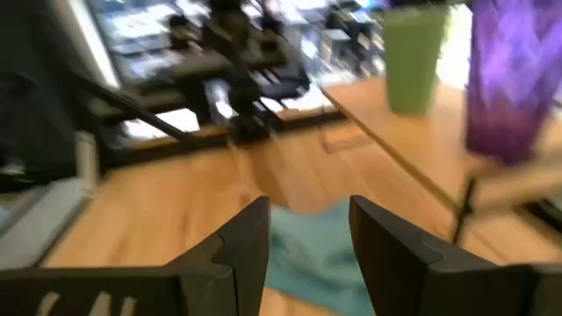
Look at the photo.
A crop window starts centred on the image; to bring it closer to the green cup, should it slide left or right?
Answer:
right
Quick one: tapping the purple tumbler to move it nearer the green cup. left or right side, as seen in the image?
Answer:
right
